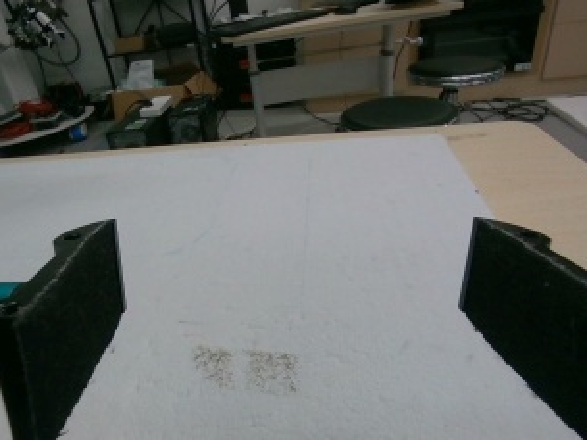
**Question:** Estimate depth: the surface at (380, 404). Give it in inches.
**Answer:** 6.8 in

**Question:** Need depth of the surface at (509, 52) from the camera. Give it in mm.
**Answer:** 2475 mm

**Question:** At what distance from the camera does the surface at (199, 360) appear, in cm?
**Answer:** 19.7 cm

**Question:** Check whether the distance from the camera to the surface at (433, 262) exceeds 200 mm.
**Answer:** Yes

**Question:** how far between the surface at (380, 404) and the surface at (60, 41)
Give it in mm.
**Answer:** 3618 mm

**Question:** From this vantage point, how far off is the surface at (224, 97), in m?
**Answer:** 2.877 m

